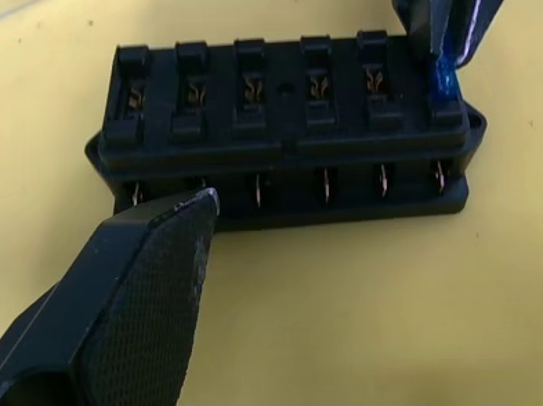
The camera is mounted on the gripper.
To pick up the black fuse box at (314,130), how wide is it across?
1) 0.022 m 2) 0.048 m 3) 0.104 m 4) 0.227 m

2

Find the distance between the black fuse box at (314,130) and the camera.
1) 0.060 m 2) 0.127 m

2

